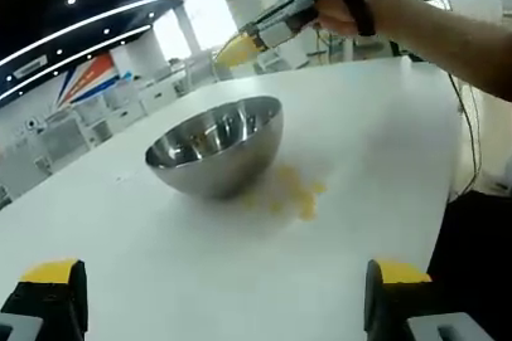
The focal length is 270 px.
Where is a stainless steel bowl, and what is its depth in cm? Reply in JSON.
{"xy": [196, 166], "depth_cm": 26.5}
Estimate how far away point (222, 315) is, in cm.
18.2
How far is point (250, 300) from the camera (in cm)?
18.8
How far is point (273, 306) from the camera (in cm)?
17.4
